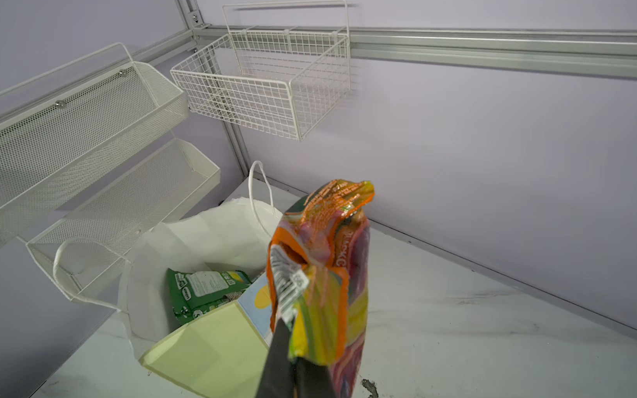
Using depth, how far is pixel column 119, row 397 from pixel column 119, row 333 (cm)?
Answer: Around 11.8 centimeters.
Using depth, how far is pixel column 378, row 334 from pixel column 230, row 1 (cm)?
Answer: Around 64.2 centimeters.
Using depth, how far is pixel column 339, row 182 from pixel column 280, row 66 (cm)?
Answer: Around 46.4 centimeters.
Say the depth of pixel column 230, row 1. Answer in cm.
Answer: Looks like 46.7 centimeters.
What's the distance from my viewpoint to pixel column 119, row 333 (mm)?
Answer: Pixel column 119, row 333 sits about 534 millimeters away.
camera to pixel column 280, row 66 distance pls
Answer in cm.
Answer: Maybe 49.9 centimeters.
